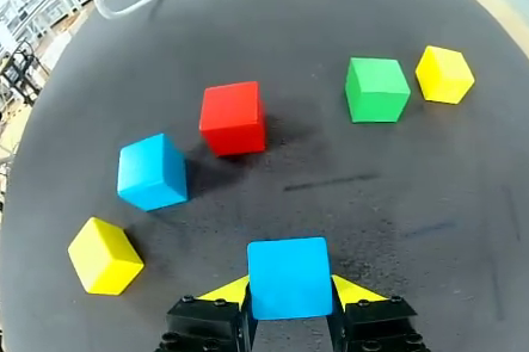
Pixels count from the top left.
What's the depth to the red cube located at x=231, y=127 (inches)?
4.7 in
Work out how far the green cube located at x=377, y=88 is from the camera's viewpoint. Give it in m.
0.126 m
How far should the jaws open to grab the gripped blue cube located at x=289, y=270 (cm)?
2.9 cm
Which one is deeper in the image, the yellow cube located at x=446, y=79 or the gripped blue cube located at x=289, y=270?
the yellow cube
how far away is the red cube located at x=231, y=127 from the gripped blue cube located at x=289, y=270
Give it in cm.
7.5 cm
